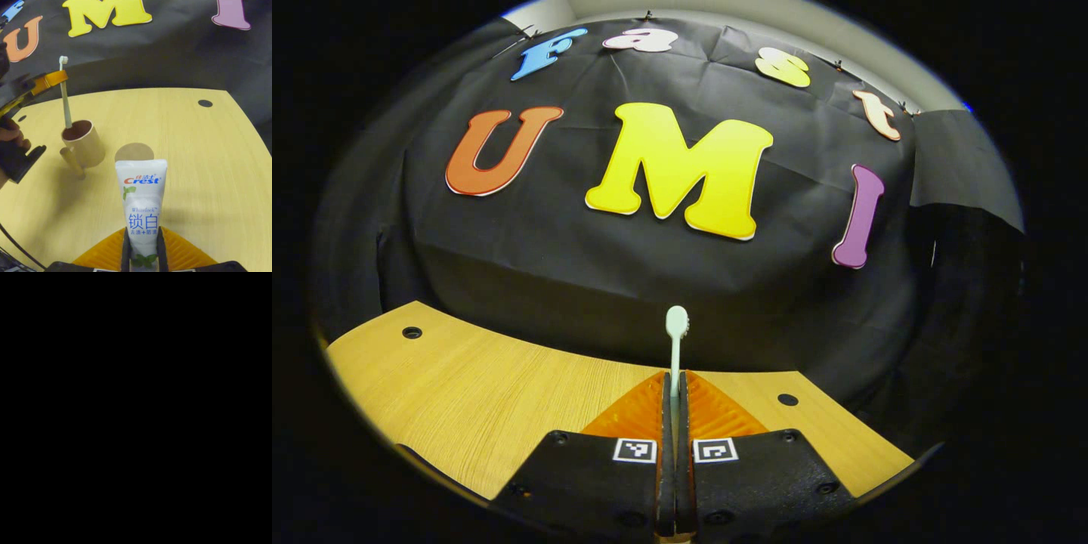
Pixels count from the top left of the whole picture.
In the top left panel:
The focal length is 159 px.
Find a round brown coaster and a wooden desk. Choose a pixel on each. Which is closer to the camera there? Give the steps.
Round brown coaster: at (134, 151), depth ≈ 37.8 cm
Wooden desk: at (215, 174), depth ≈ 32.3 cm
Compare the depths: 32.3 < 37.8
Closer: wooden desk
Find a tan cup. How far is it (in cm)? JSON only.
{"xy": [84, 143], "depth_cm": 29.9}
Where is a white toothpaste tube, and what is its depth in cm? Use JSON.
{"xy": [141, 199], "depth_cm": 12.8}
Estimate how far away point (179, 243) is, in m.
0.11
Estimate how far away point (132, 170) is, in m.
0.14
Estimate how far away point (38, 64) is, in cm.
46.4
